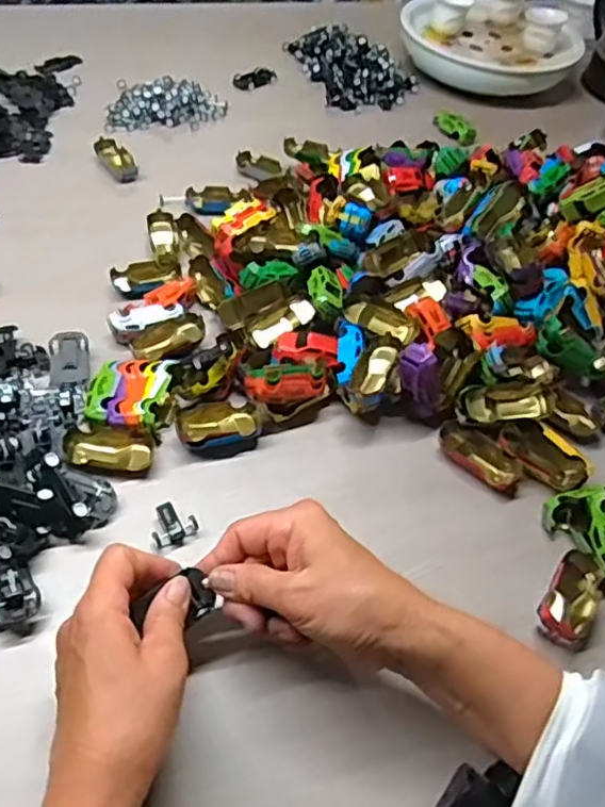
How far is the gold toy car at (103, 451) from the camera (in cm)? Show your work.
Edge pixels: (62, 444), (154, 456)
Actual span ~ 6.7 cm
Span in the image = sqrt((154 - 62)**2 + (456 - 444)**2) = 93 px
Focal length ~ 650 px
Depth = focal length * actual span / span in the image = 650 * 6.7 / 93 = 46.8 cm
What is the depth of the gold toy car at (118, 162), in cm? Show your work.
Edge pixels: (97, 140), (135, 180)
Actual span ~ 6.2 cm
Span in the image = sqrt((135 - 97)**2 + (180 - 140)**2) = 55 px
Depth = focal length * actual span / span in the image = 650 * 6.2 / 55 = 73.3 cm
